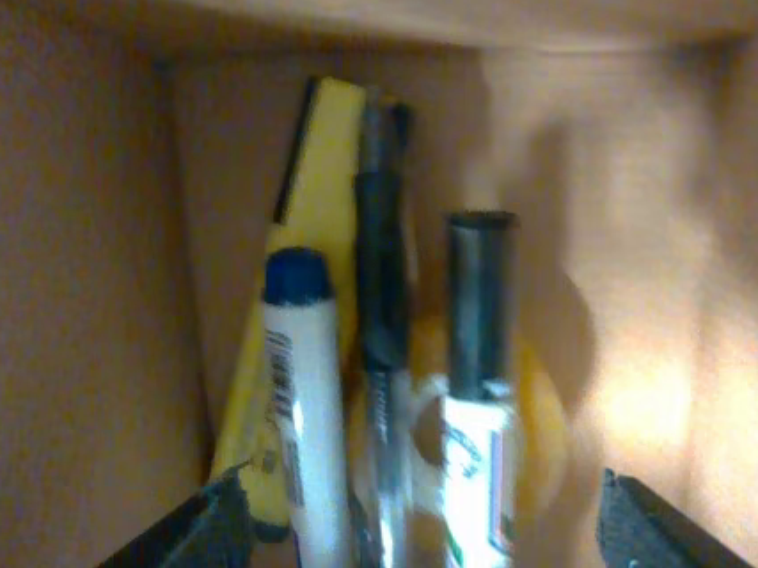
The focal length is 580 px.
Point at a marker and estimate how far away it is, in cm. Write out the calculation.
Location: (299, 288)
Opposite edges: (280, 434), (342, 429)
Apparent size = sqrt((342 - 280)^2 + (434 - 429)^2) = 62 px
Actual size: about 1.4 cm
Depth = focal length * actual size / apparent size = 580 * 1.4 / 62 = 13.1 cm
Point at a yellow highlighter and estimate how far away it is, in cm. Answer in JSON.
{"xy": [315, 215], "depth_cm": 13.3}
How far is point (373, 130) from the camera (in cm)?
13.0
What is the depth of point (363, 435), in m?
0.141
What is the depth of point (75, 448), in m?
0.112
